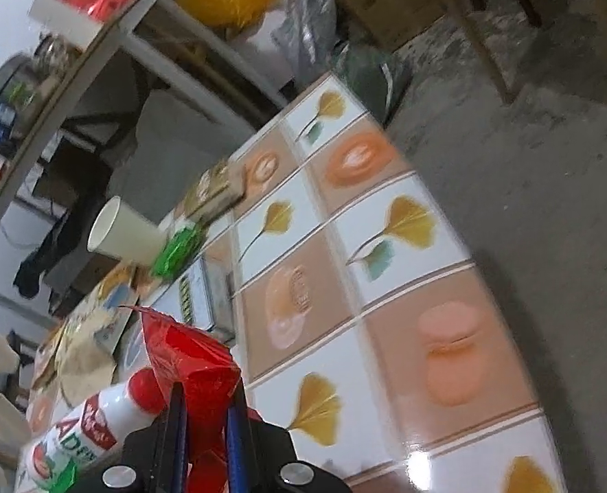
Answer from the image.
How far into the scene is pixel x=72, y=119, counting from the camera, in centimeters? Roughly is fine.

177

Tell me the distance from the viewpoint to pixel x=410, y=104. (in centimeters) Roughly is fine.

117

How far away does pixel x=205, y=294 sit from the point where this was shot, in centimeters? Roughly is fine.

34

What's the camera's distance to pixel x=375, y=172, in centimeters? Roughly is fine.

34

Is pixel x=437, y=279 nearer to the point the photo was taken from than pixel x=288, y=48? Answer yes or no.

yes

